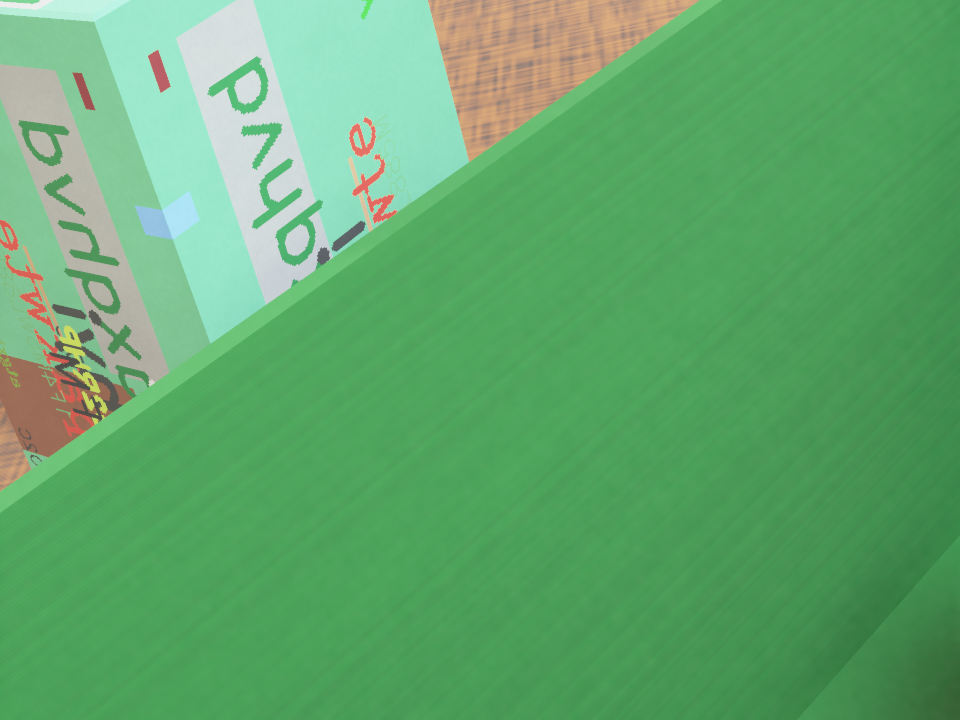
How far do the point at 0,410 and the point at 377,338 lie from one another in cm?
36.5

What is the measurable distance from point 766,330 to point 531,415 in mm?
70

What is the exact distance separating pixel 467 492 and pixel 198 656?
0.059m

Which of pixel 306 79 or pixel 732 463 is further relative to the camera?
pixel 732 463

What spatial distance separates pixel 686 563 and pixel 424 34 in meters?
0.119

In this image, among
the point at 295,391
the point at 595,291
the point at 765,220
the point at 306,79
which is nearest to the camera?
the point at 295,391

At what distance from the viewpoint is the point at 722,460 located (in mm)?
362

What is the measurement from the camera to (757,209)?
1.155 ft

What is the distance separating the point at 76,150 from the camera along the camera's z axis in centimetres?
27.9

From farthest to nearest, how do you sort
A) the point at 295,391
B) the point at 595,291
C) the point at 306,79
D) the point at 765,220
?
the point at 765,220 > the point at 595,291 > the point at 306,79 > the point at 295,391

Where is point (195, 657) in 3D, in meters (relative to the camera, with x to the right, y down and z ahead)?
(-0.042, 0.044, 0.269)

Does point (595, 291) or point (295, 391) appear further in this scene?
point (595, 291)

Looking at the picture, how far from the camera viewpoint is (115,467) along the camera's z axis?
9.88 inches

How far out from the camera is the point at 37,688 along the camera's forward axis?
249 millimetres

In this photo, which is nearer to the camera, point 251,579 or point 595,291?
point 251,579

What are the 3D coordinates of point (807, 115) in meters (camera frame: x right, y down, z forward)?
(0.065, -0.048, 0.358)

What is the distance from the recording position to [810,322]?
375 mm

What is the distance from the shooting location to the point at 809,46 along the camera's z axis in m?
0.353

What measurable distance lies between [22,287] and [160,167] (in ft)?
0.175

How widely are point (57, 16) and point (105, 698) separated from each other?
3.88 inches

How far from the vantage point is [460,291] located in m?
0.295

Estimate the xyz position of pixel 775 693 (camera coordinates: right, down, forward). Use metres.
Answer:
(0.065, 0.073, 0.397)

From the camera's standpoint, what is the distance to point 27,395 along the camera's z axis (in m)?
0.333
